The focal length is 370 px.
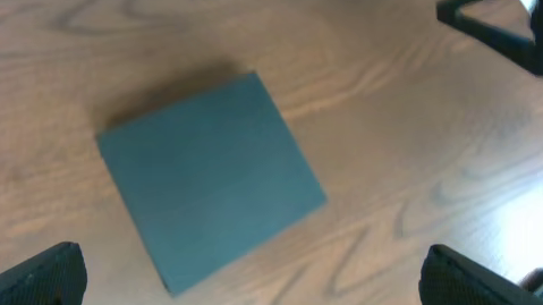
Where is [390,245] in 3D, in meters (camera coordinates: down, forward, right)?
(0.133, 0.549, 0.171)

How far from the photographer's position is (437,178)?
0.61m

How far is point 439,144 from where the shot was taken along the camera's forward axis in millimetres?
627

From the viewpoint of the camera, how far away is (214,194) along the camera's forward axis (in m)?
0.40

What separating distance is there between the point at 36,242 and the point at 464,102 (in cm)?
69.1

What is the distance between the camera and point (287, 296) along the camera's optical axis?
18.92 inches

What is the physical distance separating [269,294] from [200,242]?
0.479ft

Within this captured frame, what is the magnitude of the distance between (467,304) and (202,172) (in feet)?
1.11

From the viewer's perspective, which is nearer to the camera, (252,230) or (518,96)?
(252,230)

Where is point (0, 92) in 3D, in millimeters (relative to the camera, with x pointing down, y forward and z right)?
(-73, 423, -330)

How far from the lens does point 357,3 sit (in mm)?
651

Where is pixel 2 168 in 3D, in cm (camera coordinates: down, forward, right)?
(1.9, 40.5, -31.0)

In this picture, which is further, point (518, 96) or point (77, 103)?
point (518, 96)

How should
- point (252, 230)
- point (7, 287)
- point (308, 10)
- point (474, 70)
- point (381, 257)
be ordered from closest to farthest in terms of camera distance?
point (7, 287) < point (252, 230) < point (381, 257) < point (308, 10) < point (474, 70)

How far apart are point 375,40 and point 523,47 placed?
44.9cm

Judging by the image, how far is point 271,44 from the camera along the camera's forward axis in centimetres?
56.9

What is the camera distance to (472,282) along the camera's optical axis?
0.08m

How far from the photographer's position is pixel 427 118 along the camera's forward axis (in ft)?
2.08

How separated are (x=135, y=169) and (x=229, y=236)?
12.0 centimetres

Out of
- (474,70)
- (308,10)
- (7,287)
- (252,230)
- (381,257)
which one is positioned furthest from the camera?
(474,70)

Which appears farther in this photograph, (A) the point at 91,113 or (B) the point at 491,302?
(A) the point at 91,113

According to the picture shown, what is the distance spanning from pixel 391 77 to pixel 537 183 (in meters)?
0.33

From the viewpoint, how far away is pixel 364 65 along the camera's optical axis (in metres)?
0.62
